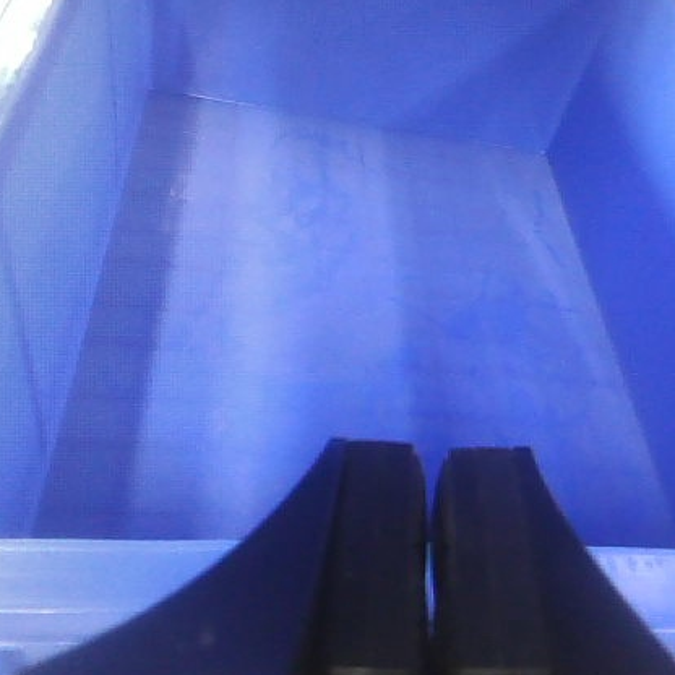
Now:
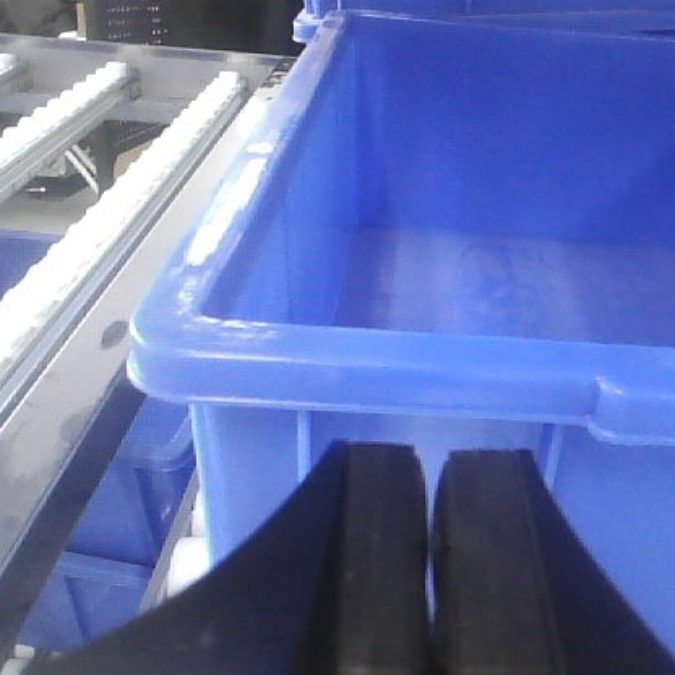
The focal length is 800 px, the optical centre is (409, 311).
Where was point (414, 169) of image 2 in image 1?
[220, 37]
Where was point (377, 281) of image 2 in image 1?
[169, 180]
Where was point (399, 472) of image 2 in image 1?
on the gripper
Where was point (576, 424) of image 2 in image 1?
hidden
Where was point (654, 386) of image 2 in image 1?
hidden
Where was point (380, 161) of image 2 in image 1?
[178, 23]
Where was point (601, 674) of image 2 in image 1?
on the gripper
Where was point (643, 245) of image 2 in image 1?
[472, 143]
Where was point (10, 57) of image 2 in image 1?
out of view
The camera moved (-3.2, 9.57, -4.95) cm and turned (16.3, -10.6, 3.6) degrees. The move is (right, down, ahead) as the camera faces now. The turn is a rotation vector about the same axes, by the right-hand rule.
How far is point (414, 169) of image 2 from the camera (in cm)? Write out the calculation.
Match in image 1: (220, 37)
Lens distortion: small
Without the rotation = (220, 37) rotated by (-16.3, 10.6, -3.6) degrees = (369, 286)
Shift in y = 286 − 169 = 117 px
Pixels from centre = 286 − 311 = -25 px
Depth = (focal length × move down − pixels from centre × move ahead) ÷ shift = (800 × 9.57 − (-25) × (-4.95)) ÷ 117 = (7656 − 123.75) ÷ 117 = 7532.25 ÷ 117 = 64.4 cm
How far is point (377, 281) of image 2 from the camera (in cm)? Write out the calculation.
Match in image 1: (169, 180)
Lens distortion: small
Without the rotation = (169, 180) rotated by (-16.3, 10.6, -3.6) degrees = (325, 421)
Shift in y = 421 − 281 = 140 px
Pixels from centre = 421 − 311 = 110 px
Depth = (focal length × move down − pixels from centre × move ahead) ÷ shift = (800 × 9.57 − 110 × (-4.95)) ÷ 140 = (7656 − (-544.5)) ÷ 140 = 8200.5 ÷ 140 = 58.6 cm
